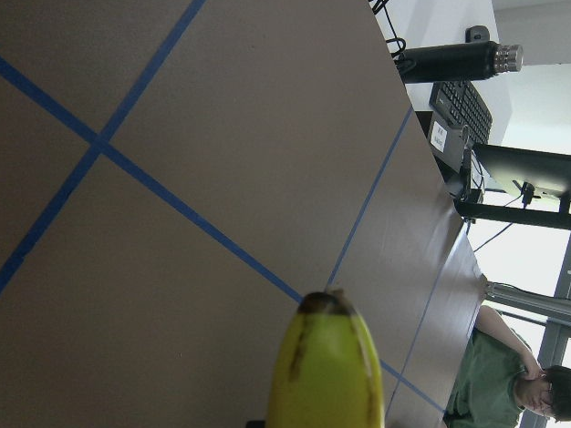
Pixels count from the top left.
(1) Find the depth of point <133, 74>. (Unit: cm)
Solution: Depth: 35.7 cm.
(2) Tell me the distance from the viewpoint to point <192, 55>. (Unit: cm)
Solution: Its depth is about 39.6 cm.
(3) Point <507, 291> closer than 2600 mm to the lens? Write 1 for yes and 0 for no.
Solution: 1
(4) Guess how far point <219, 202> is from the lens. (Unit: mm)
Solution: 449 mm.
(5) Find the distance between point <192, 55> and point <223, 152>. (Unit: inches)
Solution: Close to 3.9 in.
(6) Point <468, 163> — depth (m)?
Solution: Roughly 1.146 m from the viewpoint.
